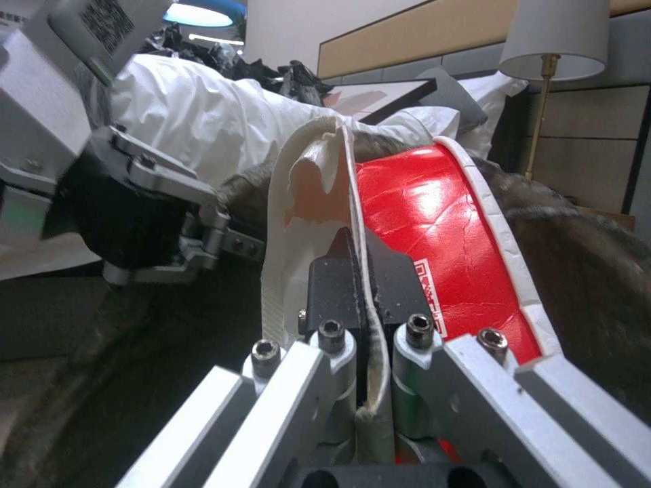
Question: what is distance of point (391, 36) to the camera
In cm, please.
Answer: 202.7

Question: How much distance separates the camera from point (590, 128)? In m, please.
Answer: 1.049

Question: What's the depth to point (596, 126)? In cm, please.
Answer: 103.6

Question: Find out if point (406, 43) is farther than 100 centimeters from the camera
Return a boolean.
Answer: True

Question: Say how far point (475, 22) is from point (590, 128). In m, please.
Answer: 0.707

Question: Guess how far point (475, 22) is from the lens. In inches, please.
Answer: 60.0

